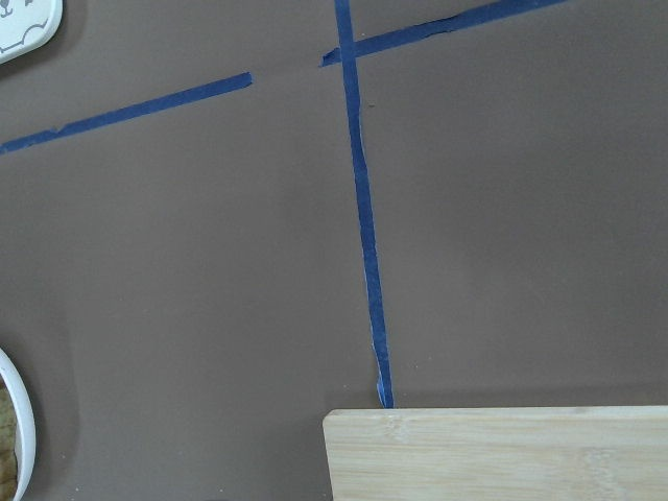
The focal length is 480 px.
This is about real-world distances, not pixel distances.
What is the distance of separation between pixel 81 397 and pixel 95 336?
0.194 ft

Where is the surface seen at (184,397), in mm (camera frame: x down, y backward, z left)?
(118, -383, 120)

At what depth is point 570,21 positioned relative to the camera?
0.268m

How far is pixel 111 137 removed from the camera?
39.3 centimetres

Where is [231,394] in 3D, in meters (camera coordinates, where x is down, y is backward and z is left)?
(0.110, -0.366, 0.079)

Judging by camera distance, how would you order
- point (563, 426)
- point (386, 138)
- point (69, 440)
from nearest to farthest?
point (563, 426), point (386, 138), point (69, 440)

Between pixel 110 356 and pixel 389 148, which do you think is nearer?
pixel 389 148

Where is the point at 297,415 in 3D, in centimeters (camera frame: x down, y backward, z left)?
(12.0, -34.6, 2.7)

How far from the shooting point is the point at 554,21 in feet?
0.888

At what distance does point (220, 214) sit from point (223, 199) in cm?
1.1

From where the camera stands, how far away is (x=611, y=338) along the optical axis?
10.64 inches

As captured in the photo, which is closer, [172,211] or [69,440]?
[172,211]

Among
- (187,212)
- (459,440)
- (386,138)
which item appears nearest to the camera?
(459,440)

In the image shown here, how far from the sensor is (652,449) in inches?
9.95

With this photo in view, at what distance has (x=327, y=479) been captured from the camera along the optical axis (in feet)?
1.116

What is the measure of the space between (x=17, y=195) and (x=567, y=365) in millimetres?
467

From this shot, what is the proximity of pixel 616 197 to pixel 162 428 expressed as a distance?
367 mm

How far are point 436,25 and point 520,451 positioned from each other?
257mm

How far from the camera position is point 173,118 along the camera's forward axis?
1.213 ft

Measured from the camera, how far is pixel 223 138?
35.4 centimetres

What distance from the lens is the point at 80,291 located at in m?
0.417

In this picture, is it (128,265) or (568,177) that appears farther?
(128,265)

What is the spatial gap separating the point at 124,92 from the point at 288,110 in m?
0.148
